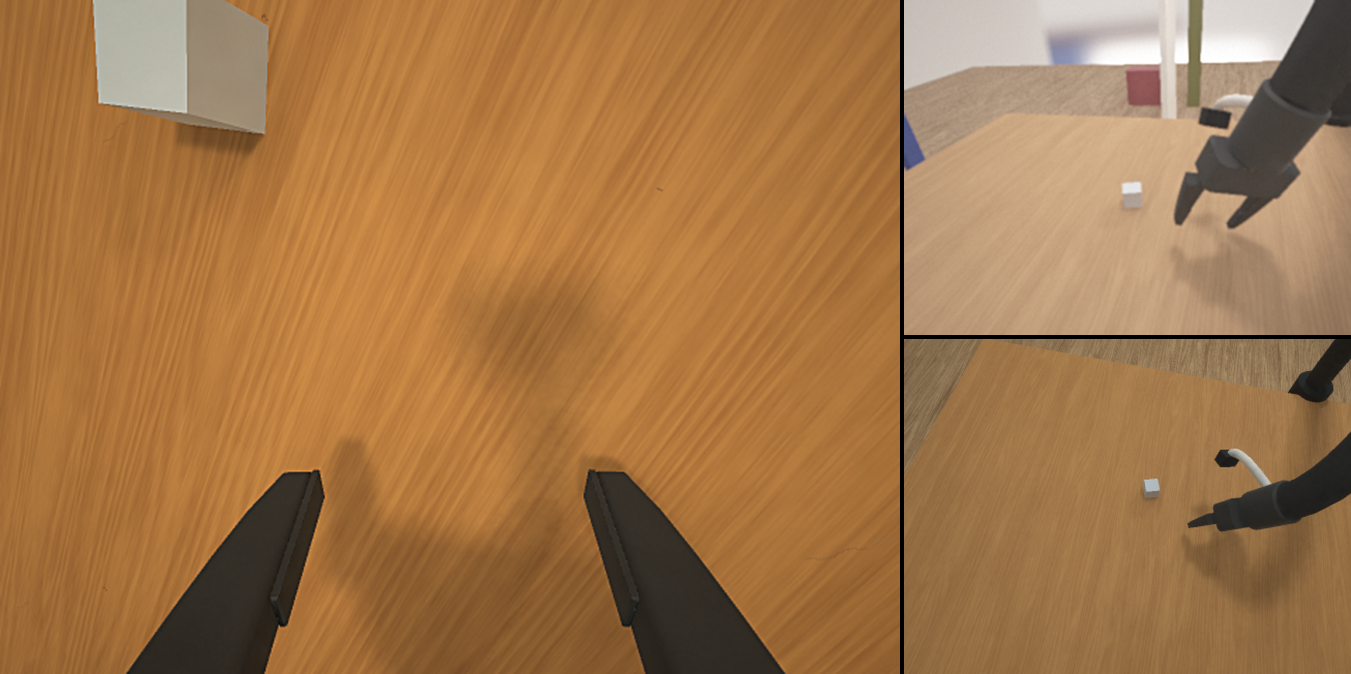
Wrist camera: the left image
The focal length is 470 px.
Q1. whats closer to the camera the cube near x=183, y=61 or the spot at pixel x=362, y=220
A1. the cube near x=183, y=61

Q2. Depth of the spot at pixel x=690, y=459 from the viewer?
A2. 12.0 cm

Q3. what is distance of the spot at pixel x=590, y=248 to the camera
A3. 11.6 cm

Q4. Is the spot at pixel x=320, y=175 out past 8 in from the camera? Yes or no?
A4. no

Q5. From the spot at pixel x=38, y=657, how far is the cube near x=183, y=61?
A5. 29.8 cm

